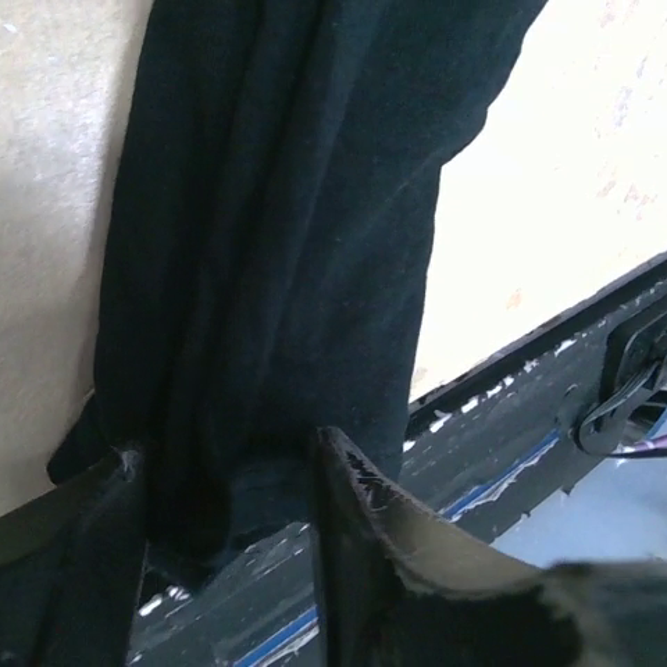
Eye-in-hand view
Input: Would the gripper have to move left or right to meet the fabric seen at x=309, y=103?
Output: right
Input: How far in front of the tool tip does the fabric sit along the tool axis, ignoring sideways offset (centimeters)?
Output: 3.8
